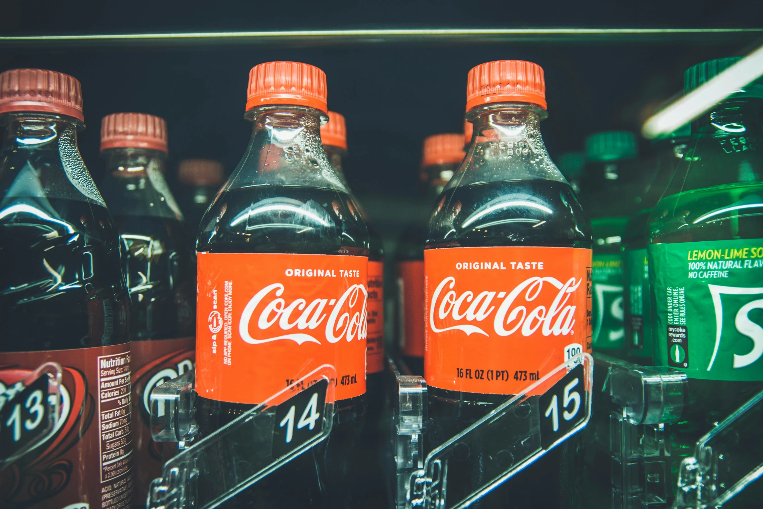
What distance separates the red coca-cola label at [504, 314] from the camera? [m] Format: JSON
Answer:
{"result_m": 0.222}
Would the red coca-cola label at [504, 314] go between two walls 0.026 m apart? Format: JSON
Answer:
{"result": false}
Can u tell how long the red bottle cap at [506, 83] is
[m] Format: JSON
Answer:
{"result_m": 0.032}
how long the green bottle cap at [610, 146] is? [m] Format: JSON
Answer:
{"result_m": 0.028}
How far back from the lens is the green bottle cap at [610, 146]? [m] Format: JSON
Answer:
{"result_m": 0.333}
